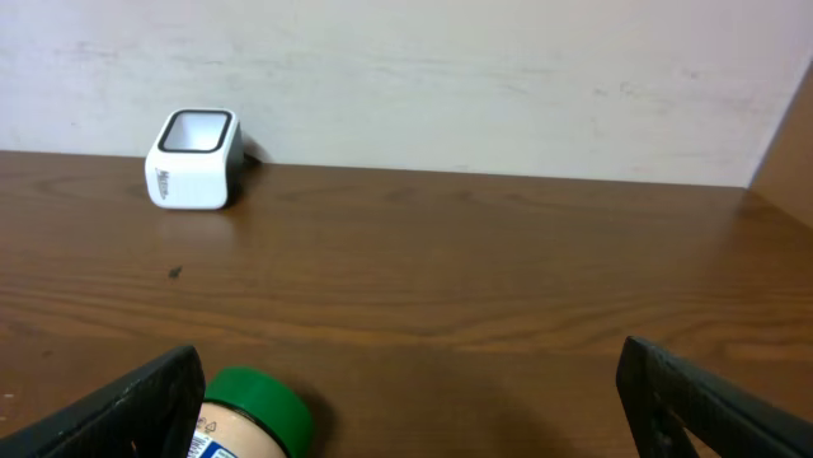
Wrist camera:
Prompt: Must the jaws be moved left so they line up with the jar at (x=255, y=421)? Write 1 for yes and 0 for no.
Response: 1

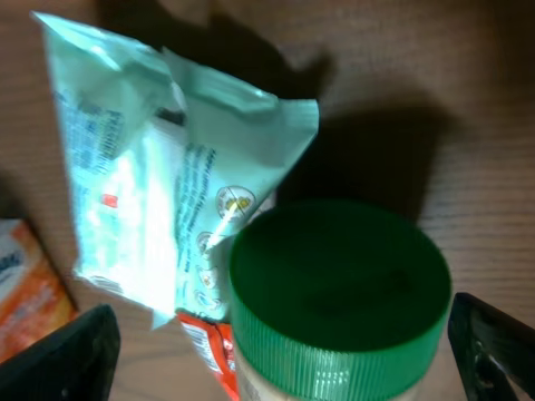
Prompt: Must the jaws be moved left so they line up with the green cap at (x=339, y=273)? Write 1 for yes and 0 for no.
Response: 0

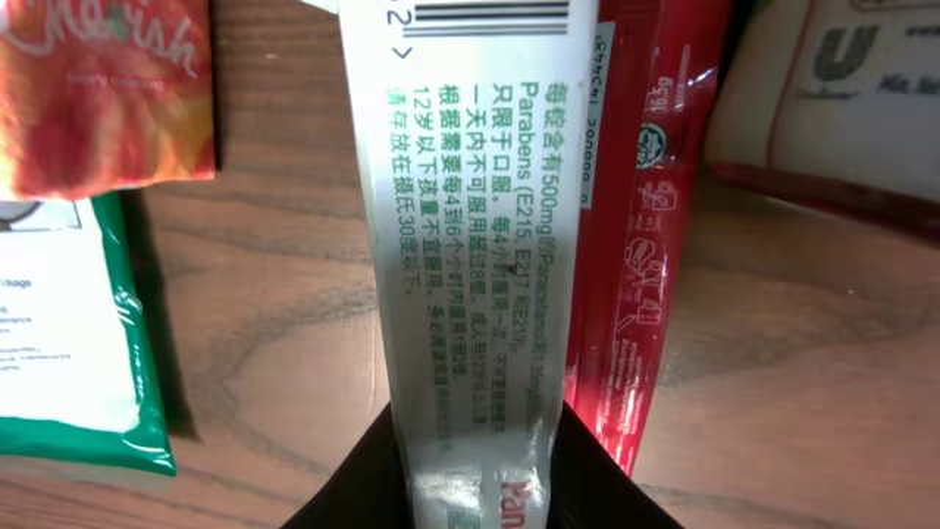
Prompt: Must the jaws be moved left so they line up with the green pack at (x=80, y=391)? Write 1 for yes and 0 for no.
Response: 1

